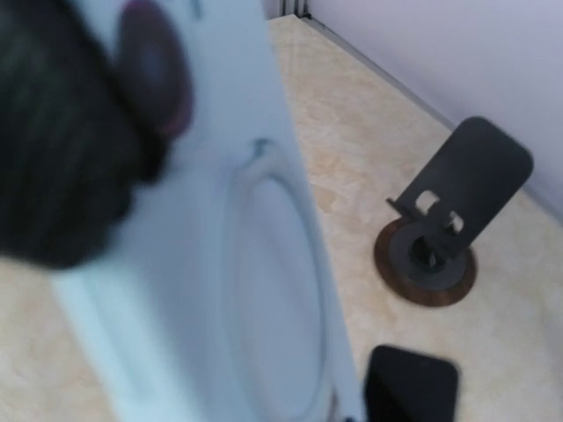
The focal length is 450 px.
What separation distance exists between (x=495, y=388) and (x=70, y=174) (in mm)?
364

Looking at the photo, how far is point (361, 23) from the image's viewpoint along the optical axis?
0.605m

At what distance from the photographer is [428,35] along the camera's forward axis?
1.671 ft

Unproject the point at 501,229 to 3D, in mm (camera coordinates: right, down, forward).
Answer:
(220, 17, 412)

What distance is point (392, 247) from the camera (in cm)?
38.4

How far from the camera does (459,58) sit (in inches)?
19.10

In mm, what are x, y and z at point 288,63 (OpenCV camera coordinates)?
(14, -195, 576)

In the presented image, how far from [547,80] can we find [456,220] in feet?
0.683

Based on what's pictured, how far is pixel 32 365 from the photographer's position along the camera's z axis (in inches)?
12.25

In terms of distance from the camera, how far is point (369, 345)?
0.336 metres

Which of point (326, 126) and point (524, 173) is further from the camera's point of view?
point (326, 126)

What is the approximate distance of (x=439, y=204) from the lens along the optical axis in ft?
1.075

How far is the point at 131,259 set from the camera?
38mm

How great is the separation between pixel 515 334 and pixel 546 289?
63mm

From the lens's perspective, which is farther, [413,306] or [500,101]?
[500,101]

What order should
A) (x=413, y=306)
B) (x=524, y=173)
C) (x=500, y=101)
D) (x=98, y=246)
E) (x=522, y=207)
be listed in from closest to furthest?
(x=98, y=246)
(x=524, y=173)
(x=413, y=306)
(x=522, y=207)
(x=500, y=101)

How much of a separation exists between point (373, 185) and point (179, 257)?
0.413 meters

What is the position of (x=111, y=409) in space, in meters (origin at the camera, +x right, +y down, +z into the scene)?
(-0.120, 0.143, 0.297)

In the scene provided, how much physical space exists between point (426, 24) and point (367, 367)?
0.406 m

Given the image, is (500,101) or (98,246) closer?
(98,246)

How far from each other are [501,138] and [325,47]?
36.3cm

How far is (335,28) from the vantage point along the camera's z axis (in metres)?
0.662

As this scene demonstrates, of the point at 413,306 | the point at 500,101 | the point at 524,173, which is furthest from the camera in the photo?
the point at 500,101
